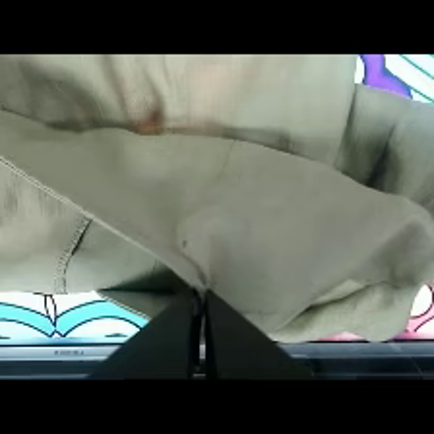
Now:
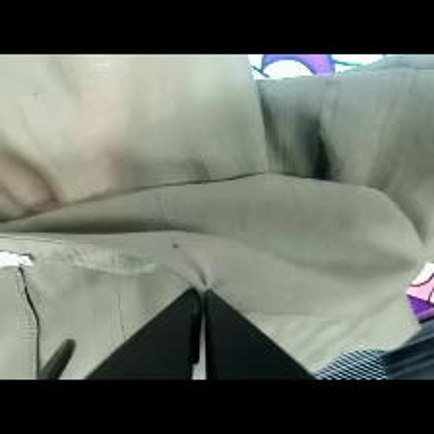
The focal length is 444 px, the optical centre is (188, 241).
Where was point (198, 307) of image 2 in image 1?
on the gripper
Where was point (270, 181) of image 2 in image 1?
[332, 168]
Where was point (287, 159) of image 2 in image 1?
[351, 158]
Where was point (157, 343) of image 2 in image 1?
on the gripper
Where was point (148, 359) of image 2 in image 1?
on the gripper
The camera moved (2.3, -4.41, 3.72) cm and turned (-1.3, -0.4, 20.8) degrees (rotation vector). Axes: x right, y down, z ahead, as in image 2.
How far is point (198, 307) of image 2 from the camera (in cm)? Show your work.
In image 1: it moves with the camera, so can't triangulate
Estimated depth: about 14.6 cm
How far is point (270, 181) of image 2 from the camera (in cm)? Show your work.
In image 1: (332, 168)
Lens distortion: small
Corrected for the turn = (332, 168) rotated by (1.3, 0.4, -20.8) degrees = (299, 110)
Disparity in y = 110 - 181 = -71 px
Pixels from centre = 110 - 241 = -131 px
Depth = (focal length * move down - pixels from centre * move ahead) / disparity = (444 * (-4.41) - (-131) * 3.72) / (-71) = (-1958.04 - (-487.32)) / (-71) = -1470.72 / (-71) = 20.7 cm
